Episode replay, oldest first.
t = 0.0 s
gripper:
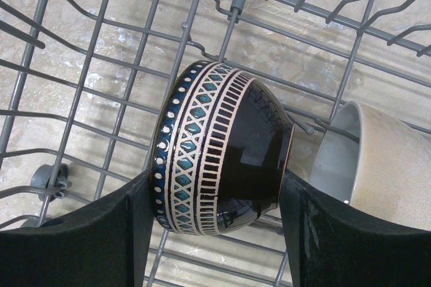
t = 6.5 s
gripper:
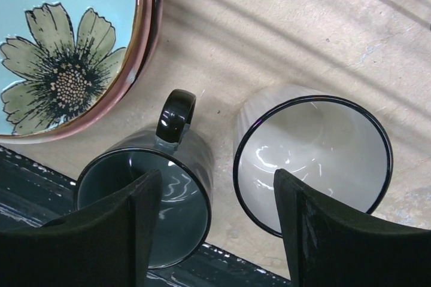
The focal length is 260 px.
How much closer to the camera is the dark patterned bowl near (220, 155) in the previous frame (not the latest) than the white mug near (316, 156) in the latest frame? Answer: 0.126 m
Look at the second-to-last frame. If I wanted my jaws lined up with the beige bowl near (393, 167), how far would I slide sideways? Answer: right: 0.082 m
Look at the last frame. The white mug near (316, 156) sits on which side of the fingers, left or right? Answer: right
